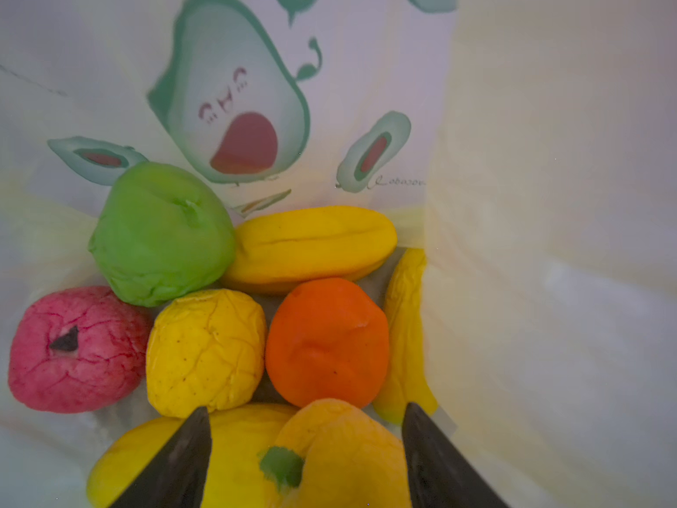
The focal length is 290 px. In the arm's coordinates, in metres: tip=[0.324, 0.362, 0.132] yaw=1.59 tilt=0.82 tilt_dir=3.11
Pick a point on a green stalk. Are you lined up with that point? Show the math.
Green stalk: pixel (282, 466)
Going straight down, the gripper lands at: (296, 407)
Gap right in the image ≈ -0.006 m
Gap up in the image ≈ -0.017 m
Image right, in the arm's axes = (cos(yaw), sin(yaw)) = (cos(1.59), sin(1.59)) = (-0.019, 1.000)
Image up, in the arm's axes = (-sin(yaw), cos(yaw)) = (-1.000, -0.019)
Move = gap right × image right + gap up × image up = -0.006 × (-0.019, 1.000) + (-0.017) × (-1.000, -0.019) = (0.017, -0.006) m
New position = tip + move = (0.324, 0.362) + (0.017, -0.006) = (0.341, 0.356) m
Length of the move = √(0.017² + (-0.006)²) = 0.018 m
Lined up (within 0.02 m)? 0.018 < 0.02, so yes
